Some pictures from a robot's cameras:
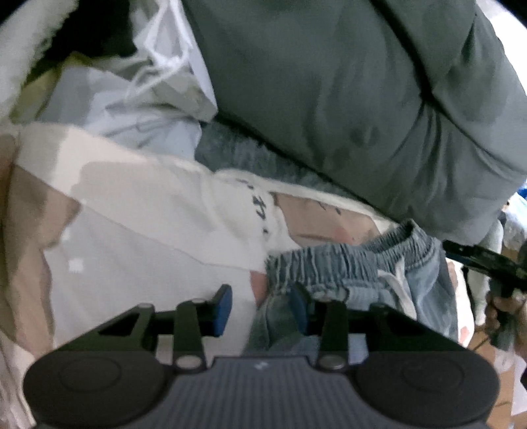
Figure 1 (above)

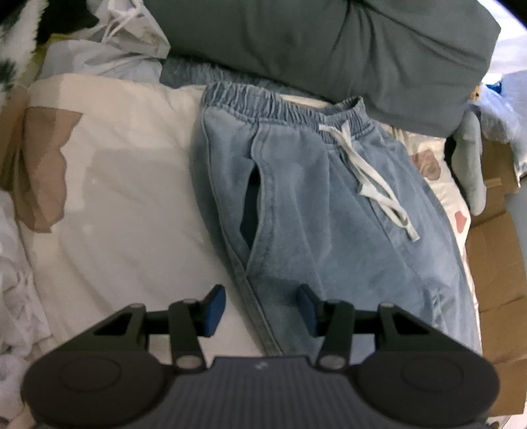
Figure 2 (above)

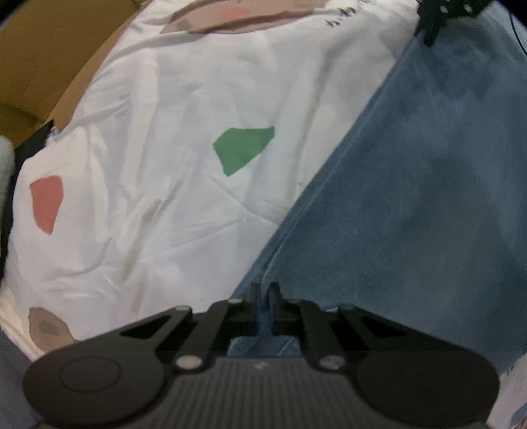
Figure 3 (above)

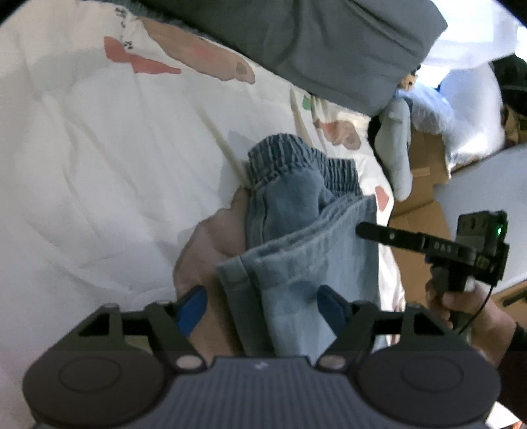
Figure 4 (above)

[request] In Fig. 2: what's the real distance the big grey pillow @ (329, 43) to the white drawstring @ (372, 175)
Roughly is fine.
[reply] 20 centimetres.
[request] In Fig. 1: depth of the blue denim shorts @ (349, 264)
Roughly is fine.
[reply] 19 centimetres.
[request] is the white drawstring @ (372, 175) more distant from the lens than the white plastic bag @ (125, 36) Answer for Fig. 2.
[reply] Yes.
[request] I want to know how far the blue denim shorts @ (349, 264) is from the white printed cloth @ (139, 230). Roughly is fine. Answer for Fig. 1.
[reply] 16 centimetres.
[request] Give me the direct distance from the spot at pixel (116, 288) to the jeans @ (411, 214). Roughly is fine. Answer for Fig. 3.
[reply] 26 centimetres.
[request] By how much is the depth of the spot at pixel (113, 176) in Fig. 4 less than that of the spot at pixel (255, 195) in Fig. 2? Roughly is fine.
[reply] 5 centimetres.
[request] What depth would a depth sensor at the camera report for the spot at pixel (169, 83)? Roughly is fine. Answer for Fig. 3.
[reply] 21 centimetres.
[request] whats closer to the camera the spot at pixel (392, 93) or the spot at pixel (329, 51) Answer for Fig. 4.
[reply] The spot at pixel (329, 51).
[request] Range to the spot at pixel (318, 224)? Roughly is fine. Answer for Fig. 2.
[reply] 23 centimetres.
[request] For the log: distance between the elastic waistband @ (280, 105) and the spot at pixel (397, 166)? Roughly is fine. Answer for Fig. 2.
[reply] 27 centimetres.
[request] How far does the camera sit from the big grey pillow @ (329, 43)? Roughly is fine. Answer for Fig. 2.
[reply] 26 centimetres.
